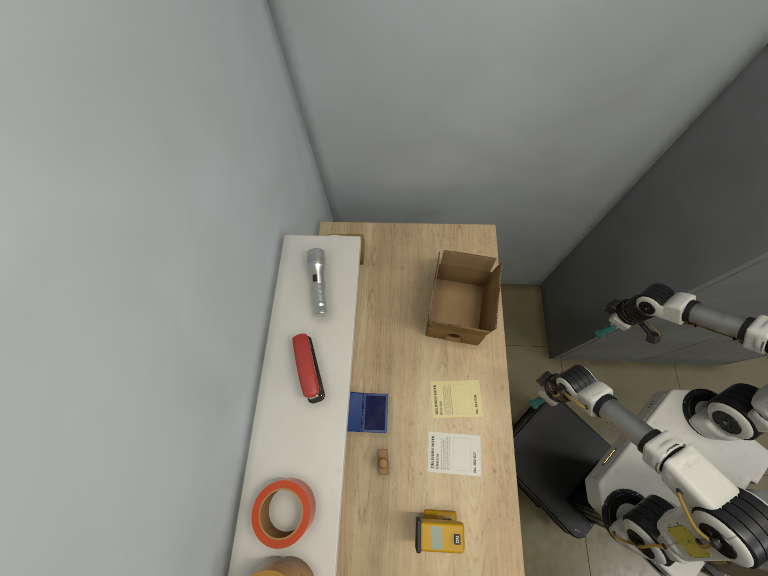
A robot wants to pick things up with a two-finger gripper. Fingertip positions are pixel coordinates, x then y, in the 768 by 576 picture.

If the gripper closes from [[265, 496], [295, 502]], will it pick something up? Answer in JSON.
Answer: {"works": false, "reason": "too_narrow"}

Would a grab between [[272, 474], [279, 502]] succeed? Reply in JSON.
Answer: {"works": true}

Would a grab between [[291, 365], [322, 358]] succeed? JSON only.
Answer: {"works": true}

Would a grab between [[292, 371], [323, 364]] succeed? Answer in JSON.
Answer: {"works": true}

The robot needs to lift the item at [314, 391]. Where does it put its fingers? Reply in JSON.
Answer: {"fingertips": [[295, 369], [320, 362]]}

